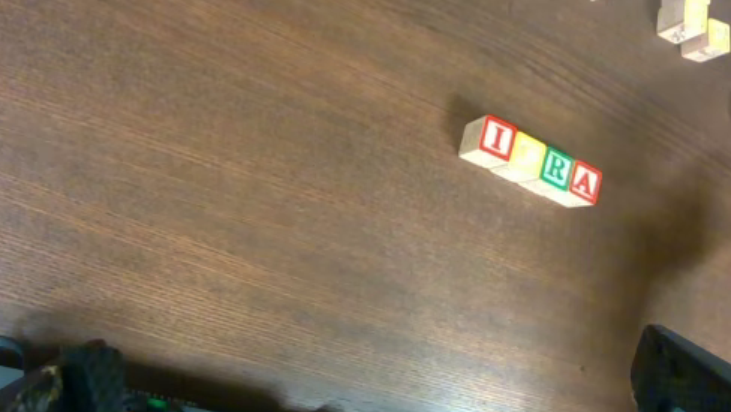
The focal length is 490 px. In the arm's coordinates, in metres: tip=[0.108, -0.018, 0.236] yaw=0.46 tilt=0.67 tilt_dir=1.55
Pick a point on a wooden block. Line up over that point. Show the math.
Wooden block: at (487, 134)
Spot straight below the gripper: (233, 286)
Gap right in the picture ≈ 0.184 m
Gap up in the picture ≈ 0.117 m
Picture right, in the arm's axes = (cos(yaw), sin(yaw)) = (cos(0.46), sin(0.46)) = (0.896, 0.444)
Picture up, in the arm's axes = (-sin(yaw), cos(yaw)) = (-0.444, 0.896)
Move = gap right × picture right + gap up × picture up = 0.184 × (0.896, 0.444) + 0.117 × (-0.444, 0.896) = (0.113, 0.187) m
New position = tip + move = (0.108, -0.018) + (0.113, 0.187) = (0.221, 0.169) m
Distance to move = √(0.113² + 0.187²) = 0.218 m
Lined up before the move (within 0.02 m)? 0.218 ≥ 0.02, so no
